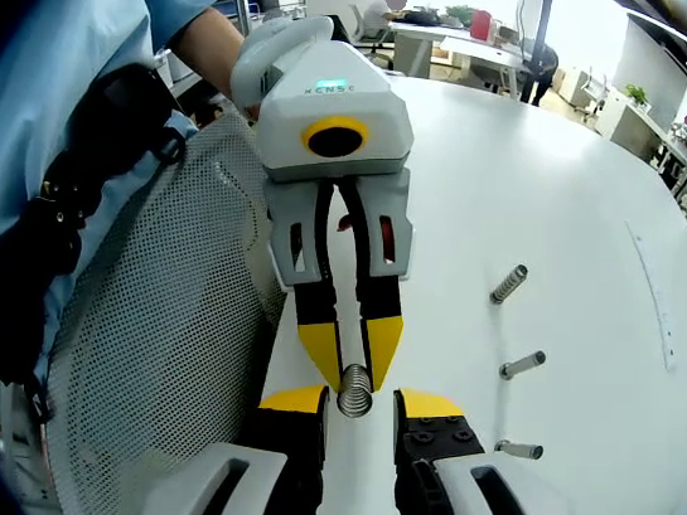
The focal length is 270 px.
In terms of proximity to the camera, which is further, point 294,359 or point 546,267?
point 546,267

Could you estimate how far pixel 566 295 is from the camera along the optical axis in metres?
0.239

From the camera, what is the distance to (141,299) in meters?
0.174

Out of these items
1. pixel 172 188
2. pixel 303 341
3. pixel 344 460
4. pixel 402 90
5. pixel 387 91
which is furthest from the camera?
pixel 402 90

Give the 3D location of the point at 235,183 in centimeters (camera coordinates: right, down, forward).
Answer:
(-11.2, -7.7, 25.3)

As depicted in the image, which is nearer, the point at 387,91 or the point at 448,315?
the point at 387,91

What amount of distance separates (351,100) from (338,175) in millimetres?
59

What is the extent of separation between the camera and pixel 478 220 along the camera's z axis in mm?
306

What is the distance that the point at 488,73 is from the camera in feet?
6.612

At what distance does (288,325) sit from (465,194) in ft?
0.920

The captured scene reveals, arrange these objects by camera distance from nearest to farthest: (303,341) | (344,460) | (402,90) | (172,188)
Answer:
(303,341), (344,460), (172,188), (402,90)

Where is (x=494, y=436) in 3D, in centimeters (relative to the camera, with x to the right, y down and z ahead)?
(13.4, 16.1, 17.1)

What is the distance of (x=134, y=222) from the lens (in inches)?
6.67

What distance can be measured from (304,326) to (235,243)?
0.510 feet

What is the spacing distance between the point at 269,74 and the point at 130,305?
196mm

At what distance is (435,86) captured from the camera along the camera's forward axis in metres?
0.573

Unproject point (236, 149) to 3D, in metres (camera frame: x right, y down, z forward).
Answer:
(-0.111, -0.112, 0.244)

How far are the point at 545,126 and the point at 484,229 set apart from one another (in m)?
0.488

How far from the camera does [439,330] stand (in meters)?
0.234

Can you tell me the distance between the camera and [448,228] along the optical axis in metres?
0.301

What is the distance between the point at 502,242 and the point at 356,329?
0.677 ft

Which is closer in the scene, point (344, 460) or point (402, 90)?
point (344, 460)

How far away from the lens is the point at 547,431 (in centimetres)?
16.1
